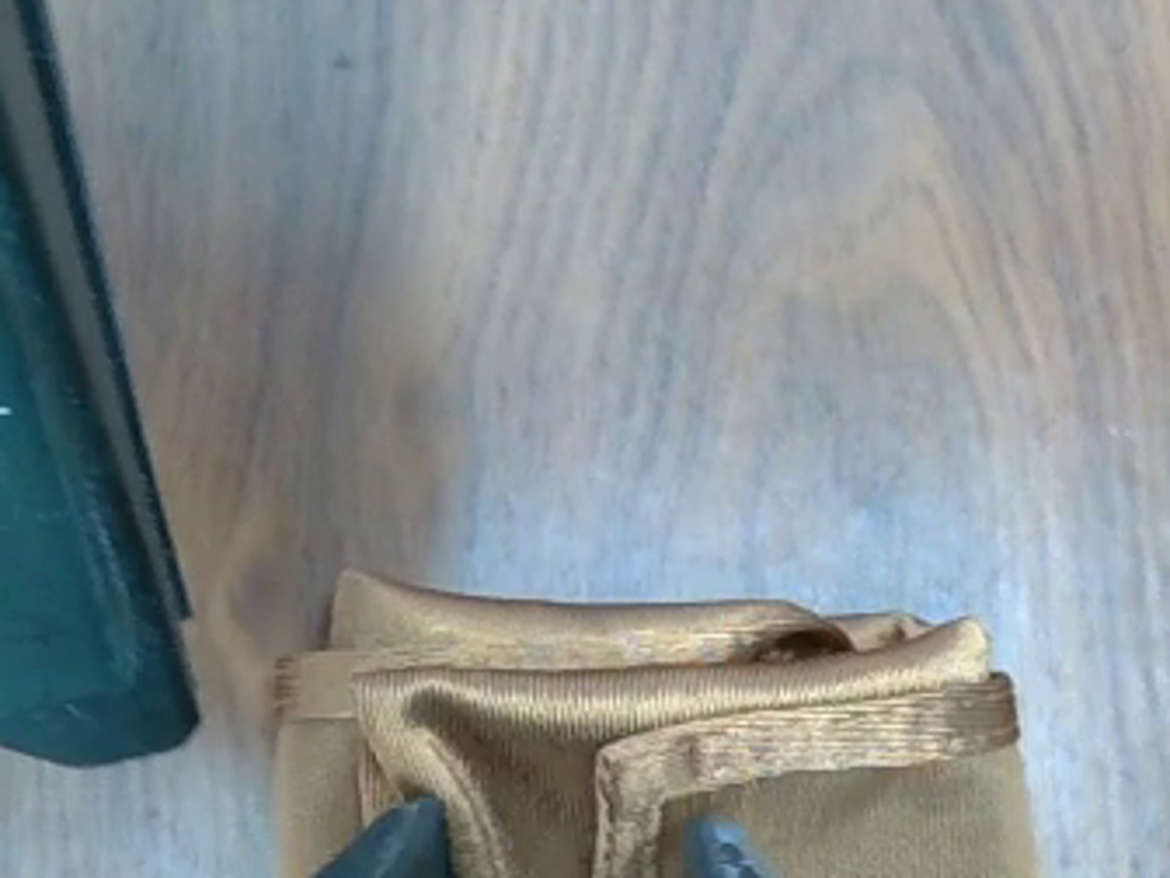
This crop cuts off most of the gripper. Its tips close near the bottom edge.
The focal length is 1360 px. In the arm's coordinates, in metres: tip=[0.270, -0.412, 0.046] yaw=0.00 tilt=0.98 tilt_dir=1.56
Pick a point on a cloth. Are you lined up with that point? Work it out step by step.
Cloth: pixel (569, 733)
Where the gripper would land if lowered straight down: (566, 843)
Offset right in the picture ≈ 0.000 m
Offset up in the picture ≈ 0.013 m
Picture right, in the arm's axes = (cos(yaw), sin(yaw)) = (cos(0.00), sin(0.00)) = (1.000, 0.000)
Picture up, in the arm's axes = (-sin(yaw), cos(yaw)) = (0.000, 1.000)
Move = offset right × picture right + offset up × picture up = 0.000 × (1.000, 0.000) + 0.013 × (0.000, 1.000) = (0.000, 0.013) m
Target = tip + move = (0.270, -0.412) + (0.000, 0.013) = (0.270, -0.399) m
Length of the move = √(0.000² + 0.013²) = 0.013 m
Lined up (within 0.02 m)? 0.013 < 0.02, so yes
